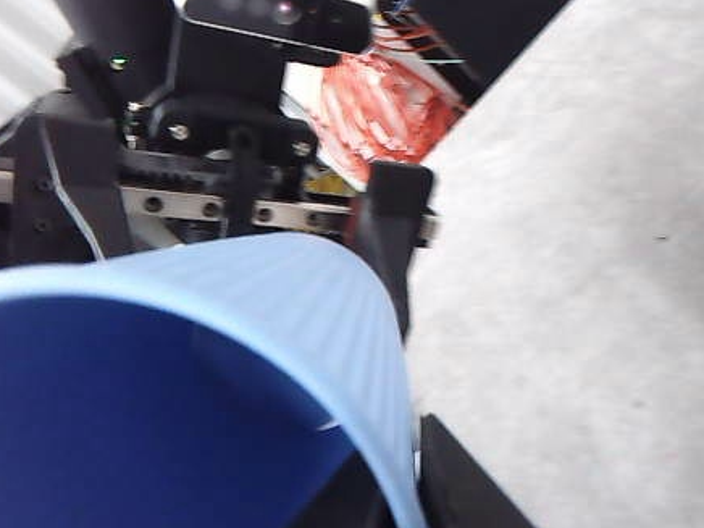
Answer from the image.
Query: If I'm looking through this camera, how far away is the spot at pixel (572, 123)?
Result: 68.2 centimetres.
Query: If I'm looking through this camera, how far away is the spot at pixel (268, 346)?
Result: 8.2 centimetres.
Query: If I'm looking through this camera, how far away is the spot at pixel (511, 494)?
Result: 48.7 centimetres.
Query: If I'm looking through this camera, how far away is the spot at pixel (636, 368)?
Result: 46.4 centimetres.
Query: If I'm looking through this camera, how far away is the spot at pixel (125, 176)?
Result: 23.6 centimetres.
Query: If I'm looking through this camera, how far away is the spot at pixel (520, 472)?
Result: 49.1 centimetres.
